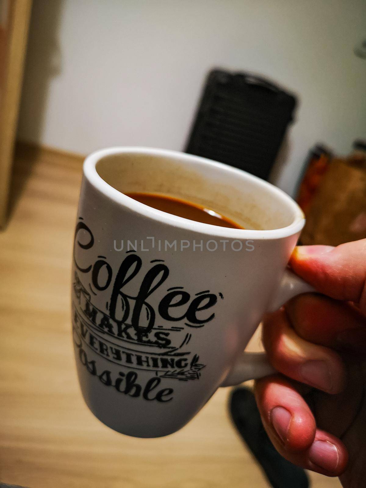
Query: From where the camera stands, is the mug handle at pixel (260,358) or the mug rim at pixel (182,220) closer?
Result: The mug rim.
Query: Tell me if the spot at pixel (267,388) is nearer to the camera than 0.085 metres. Answer yes or no.
Result: No.
Query: What's the depth of the spot at pixel (112,377) in this frame? No need to be exact.
Result: Approximately 0.17 metres.
Query: How far do you reckon the mug rim at pixel (182,220) is from the mug handle at pixel (260,358)? No need to be exact.
Result: Approximately 0.10 metres.
Query: Along the viewing direction, how far away is the spot at pixel (354,315)? No need to be exact.
Result: Approximately 0.19 metres.
